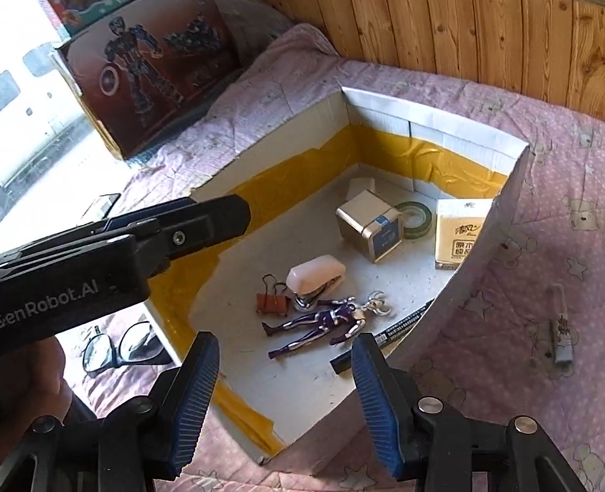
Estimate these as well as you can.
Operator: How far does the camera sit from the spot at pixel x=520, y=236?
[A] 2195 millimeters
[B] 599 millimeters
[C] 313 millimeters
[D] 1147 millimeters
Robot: C
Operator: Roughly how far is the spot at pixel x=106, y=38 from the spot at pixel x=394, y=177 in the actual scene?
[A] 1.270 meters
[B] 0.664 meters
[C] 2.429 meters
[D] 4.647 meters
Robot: B
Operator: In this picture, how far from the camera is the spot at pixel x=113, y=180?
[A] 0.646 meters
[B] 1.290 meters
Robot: A
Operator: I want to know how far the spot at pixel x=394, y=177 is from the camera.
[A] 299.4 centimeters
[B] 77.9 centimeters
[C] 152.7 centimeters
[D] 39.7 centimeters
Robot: D
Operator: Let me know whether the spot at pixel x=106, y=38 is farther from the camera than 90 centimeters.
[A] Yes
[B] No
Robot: B
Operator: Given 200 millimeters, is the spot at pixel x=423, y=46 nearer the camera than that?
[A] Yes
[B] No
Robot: B
